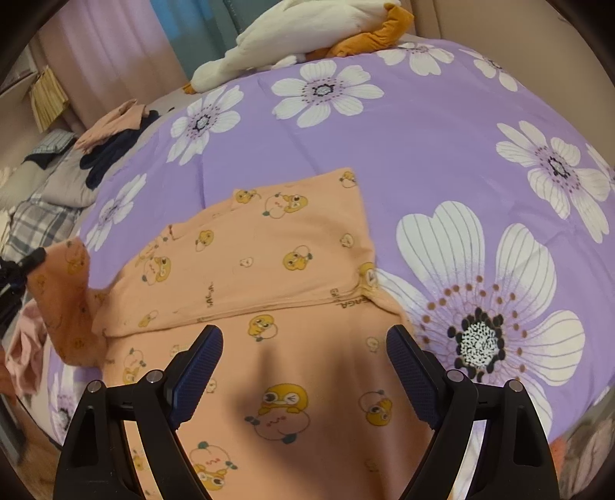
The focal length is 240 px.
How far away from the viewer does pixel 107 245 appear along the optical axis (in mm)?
357

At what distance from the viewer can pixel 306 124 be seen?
349mm

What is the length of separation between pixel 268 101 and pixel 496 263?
1.620ft

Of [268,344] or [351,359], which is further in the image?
[268,344]

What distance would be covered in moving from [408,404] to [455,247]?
130 mm

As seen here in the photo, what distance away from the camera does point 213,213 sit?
0.27 metres

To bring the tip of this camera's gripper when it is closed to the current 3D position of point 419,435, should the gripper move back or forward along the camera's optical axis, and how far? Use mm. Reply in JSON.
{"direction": "back", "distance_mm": 25}

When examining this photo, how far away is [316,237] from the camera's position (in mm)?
208

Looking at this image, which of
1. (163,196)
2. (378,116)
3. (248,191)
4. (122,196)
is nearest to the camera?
(248,191)

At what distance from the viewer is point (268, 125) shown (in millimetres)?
379

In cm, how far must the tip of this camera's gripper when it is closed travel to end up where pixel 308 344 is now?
3.7

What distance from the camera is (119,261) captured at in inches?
12.07

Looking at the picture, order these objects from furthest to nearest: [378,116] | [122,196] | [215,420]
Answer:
1. [122,196]
2. [378,116]
3. [215,420]

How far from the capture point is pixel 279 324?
0.573 feet

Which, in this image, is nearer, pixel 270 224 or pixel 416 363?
pixel 416 363

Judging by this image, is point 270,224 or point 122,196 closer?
point 270,224

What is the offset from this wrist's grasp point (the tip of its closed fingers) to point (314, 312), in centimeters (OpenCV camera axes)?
(0.5, -0.1, 4.3)

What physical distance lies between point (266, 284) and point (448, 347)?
151 millimetres

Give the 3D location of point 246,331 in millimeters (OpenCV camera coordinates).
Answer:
(-48, 53, 179)

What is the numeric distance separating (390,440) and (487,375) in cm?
7.9

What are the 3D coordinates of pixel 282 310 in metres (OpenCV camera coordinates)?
(-0.019, 0.036, 0.181)

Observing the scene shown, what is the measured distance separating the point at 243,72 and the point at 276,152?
569mm

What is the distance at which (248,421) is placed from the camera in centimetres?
13.8

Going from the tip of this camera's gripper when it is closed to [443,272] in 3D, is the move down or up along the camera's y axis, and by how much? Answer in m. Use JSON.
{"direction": "up", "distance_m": 0.030}

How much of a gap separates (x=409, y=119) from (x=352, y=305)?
12.27 inches

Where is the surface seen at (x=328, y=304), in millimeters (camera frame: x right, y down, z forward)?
(16, 30, 172)

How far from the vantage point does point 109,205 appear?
471 millimetres
